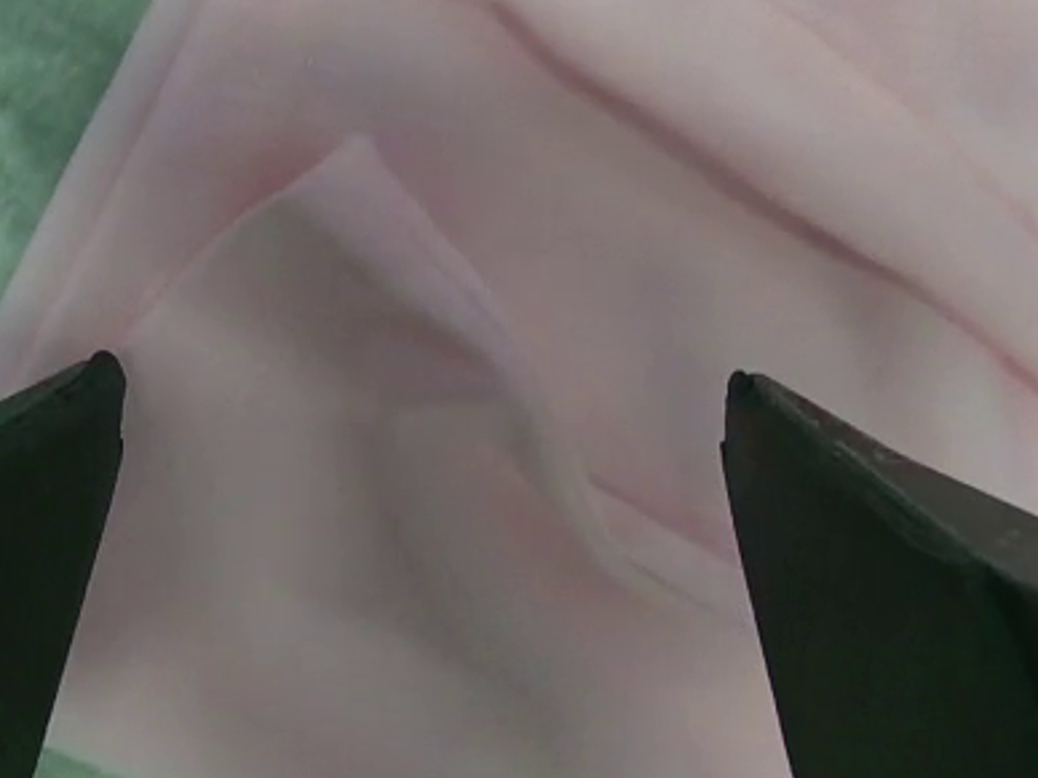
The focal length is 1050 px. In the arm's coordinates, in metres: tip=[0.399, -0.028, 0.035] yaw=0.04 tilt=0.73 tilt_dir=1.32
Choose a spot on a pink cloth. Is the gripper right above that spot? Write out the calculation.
Pink cloth: pixel (734, 20)
Spot straight below the gripper: (394, 352)
Offset right in the image ≈ 0.055 m
Offset up in the image ≈ 0.054 m
Image right, in the arm's axes = (cos(yaw), sin(yaw)) = (cos(0.04), sin(0.04)) = (0.999, 0.040)
Image up, in the arm's axes = (-sin(yaw), cos(yaw)) = (-0.040, 0.999)
Move = offset right × image right + offset up × image up = 0.055 × (0.999, 0.040) + 0.054 × (-0.040, 0.999) = (0.053, 0.056) m
Target = tip + move = (0.399, -0.028) + (0.053, 0.056) = (0.452, 0.028) m
Distance to move = √(0.053² + 0.056²) = 0.077 m
Lined up (within 0.02 m)? 0.077 ≥ 0.02, so no
